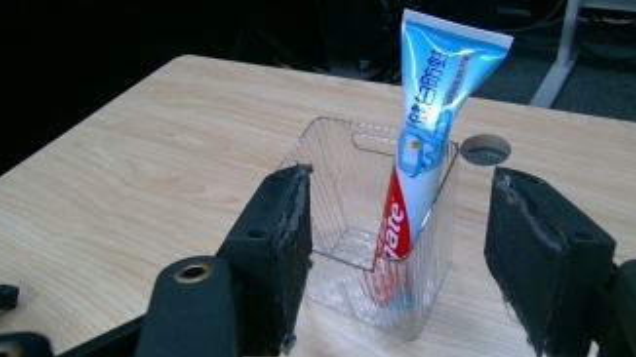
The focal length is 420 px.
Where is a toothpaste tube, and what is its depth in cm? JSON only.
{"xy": [453, 53], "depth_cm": 22.5}
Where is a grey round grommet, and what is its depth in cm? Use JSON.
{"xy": [486, 149], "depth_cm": 42.8}
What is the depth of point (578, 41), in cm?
170.5
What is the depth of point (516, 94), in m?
1.506
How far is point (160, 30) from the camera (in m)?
1.238
